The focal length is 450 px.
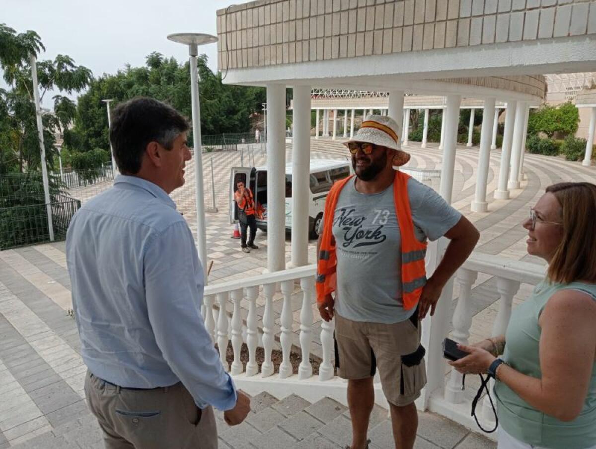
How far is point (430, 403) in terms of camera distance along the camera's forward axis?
8.68ft

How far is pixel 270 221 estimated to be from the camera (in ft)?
25.0

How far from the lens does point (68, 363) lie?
244 inches

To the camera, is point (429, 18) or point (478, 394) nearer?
point (478, 394)

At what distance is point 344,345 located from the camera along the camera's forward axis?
2303 millimetres

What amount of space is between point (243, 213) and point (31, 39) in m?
8.38

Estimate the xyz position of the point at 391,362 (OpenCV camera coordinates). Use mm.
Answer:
(448, 661, 2148)

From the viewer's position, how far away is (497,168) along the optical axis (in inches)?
925

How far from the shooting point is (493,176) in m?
21.3

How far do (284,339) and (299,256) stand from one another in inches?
176

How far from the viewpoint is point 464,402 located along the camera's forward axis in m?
2.57

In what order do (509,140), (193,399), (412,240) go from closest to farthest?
(193,399)
(412,240)
(509,140)

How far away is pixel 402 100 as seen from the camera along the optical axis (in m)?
8.45

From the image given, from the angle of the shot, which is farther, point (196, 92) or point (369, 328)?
point (196, 92)

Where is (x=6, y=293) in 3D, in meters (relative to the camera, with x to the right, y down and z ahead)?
(-5.84, 1.38, 8.98)

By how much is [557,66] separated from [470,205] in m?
11.1

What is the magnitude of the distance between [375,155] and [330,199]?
340 mm

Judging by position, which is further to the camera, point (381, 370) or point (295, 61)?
point (295, 61)

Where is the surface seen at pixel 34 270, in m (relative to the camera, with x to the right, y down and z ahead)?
(-6.23, 1.09, 10.59)

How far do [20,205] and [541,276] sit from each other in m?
15.2

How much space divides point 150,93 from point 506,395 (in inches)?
1533

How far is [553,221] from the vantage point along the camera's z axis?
4.42 ft

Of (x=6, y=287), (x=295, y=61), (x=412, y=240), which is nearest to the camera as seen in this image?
(x=412, y=240)
